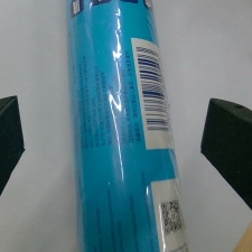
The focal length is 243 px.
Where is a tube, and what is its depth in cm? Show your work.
Pixel: (122, 112)
Edge pixels: (75, 120), (168, 115)
Size in pixels = √((168 - 75)² + (120 - 115)²) = 93 px
Physical size ≈ 5.0 cm
Depth = focal length · physical size / size in pixels = 243 · 5.0 / 93 = 13.1 cm
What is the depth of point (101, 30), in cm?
13.5
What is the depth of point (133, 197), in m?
0.113
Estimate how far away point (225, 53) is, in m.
0.198
